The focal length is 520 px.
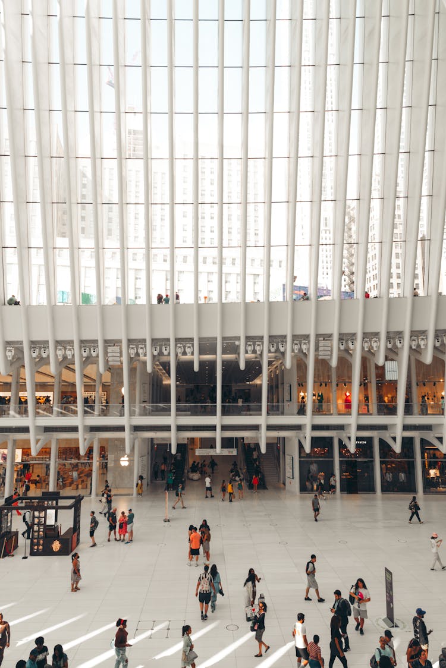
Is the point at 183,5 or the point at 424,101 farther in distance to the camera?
the point at 183,5

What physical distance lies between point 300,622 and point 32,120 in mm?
22156

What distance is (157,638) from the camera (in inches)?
416

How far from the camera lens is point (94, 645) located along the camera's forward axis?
10.3 metres

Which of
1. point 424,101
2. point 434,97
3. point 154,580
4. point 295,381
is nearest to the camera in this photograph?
point 154,580

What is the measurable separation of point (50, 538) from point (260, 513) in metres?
8.93

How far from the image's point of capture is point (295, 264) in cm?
2355

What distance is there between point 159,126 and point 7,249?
8.65 metres

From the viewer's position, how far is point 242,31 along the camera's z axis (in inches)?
846

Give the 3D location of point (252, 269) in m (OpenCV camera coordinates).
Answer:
(1.29, -2.82, 22.73)

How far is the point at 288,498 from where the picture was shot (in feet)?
83.5

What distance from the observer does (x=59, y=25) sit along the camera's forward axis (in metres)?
19.2

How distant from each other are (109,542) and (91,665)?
8.75m

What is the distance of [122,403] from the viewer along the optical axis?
1041 inches

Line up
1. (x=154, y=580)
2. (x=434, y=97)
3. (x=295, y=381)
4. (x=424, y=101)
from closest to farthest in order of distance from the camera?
(x=154, y=580), (x=424, y=101), (x=434, y=97), (x=295, y=381)

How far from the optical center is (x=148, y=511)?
22.6 metres

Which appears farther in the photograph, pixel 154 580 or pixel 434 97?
pixel 434 97

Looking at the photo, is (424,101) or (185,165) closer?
(424,101)

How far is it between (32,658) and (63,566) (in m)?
7.99

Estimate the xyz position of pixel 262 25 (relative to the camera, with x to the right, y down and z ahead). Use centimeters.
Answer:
(172, -1342, 2256)

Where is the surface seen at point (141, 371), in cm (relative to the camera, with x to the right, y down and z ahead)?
(-433, 198, 2772)

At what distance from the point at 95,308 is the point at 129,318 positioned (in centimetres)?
149

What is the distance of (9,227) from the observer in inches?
910
